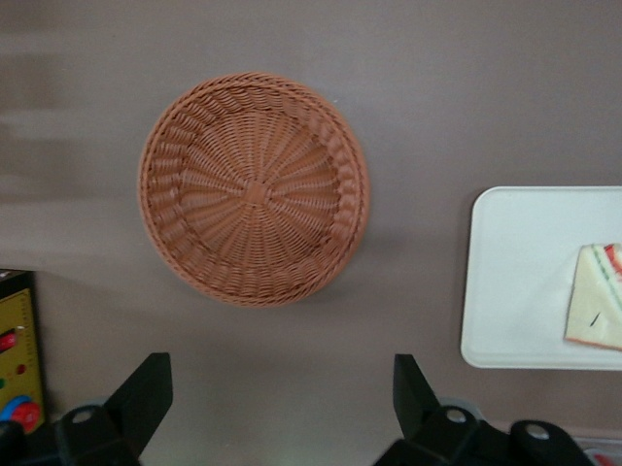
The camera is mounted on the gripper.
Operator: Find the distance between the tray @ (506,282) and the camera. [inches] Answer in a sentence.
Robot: It's about 20.9 in away.
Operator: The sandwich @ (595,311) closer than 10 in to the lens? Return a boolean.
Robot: false
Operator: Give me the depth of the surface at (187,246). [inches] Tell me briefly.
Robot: Roughly 20.4 in from the viewpoint.
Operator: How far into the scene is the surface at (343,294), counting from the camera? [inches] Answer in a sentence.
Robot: That's 21.6 in.
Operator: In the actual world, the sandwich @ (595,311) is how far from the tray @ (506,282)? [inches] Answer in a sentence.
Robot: It comes to 5.2 in.
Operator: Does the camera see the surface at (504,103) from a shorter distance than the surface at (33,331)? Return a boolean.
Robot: true
